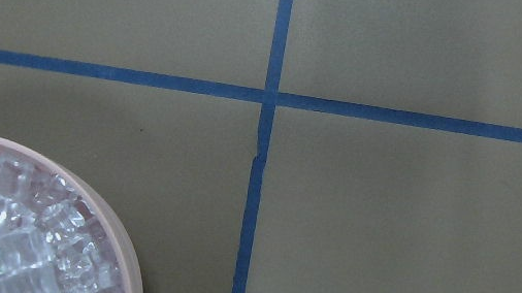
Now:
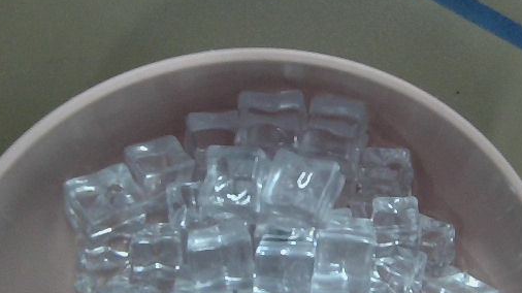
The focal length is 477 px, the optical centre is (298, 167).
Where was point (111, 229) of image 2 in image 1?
out of view
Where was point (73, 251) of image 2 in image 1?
out of view
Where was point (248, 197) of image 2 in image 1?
out of view
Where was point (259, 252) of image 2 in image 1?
out of view
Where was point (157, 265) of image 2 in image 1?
out of view
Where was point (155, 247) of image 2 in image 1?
out of view
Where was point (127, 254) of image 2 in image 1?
out of view
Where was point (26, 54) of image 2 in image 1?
out of view
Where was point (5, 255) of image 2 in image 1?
out of view
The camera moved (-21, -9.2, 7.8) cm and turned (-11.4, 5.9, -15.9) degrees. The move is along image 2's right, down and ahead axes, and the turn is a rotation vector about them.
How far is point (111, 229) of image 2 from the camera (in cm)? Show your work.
In image 1: out of view, so can't triangulate
Depth ≈ 18.6 cm
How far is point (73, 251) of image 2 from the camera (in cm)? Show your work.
In image 1: out of view, so can't triangulate
Depth ≈ 19.7 cm
